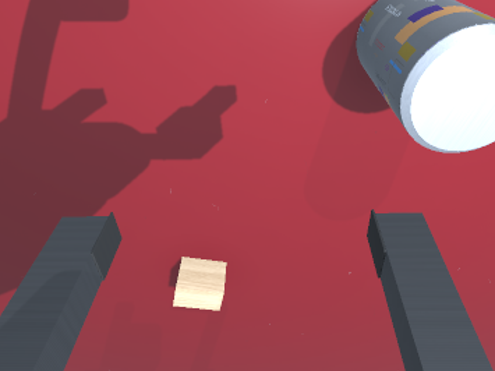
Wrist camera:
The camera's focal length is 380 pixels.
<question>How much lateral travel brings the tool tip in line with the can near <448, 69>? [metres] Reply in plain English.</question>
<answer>Compared with the fingertips, the can near <448, 69> sits off to the side by 0.095 metres right.</answer>
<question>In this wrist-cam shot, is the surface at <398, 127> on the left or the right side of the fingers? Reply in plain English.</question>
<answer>Aligning the TCP with the surface at <398, 127> requires a shift to the right.</answer>
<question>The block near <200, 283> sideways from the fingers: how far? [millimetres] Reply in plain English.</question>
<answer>Seen from the wrist camera, the block near <200, 283> is offset from the fingertips by 65 millimetres left.</answer>
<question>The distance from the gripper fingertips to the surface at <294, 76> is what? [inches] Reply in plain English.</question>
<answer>From the fingertips, the distance to the surface at <294, 76> comes to 8.3 inches.</answer>
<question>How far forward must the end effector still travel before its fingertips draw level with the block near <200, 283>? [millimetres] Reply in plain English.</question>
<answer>Counting only the direction the gripper points, the block near <200, 283> is ahead of the jaw tips by 157 millimetres.</answer>
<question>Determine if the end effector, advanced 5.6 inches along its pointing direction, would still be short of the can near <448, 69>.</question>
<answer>no</answer>
